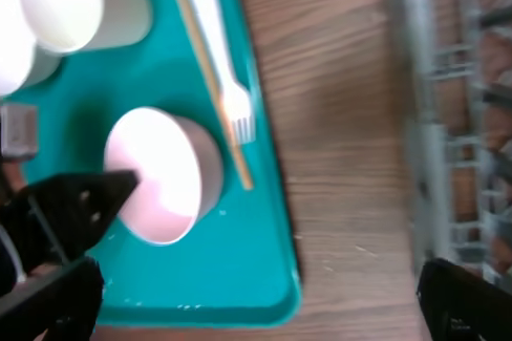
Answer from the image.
<question>Rotate the picture 90 degrees clockwise: which edge, top or bottom, is the cup now closer to?</question>
<answer>Top.</answer>
<question>If you read the photo like a line of English text, does the cup come after or before the middle?</question>
<answer>Before.</answer>
